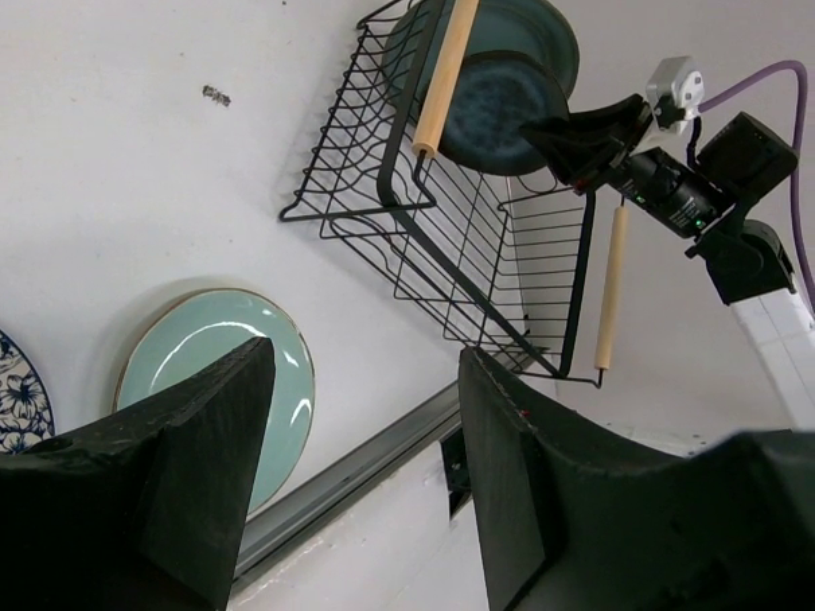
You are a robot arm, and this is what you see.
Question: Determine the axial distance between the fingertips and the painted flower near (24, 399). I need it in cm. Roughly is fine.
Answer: 8

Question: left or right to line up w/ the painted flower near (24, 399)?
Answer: left

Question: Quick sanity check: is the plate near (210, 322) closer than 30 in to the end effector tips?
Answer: yes

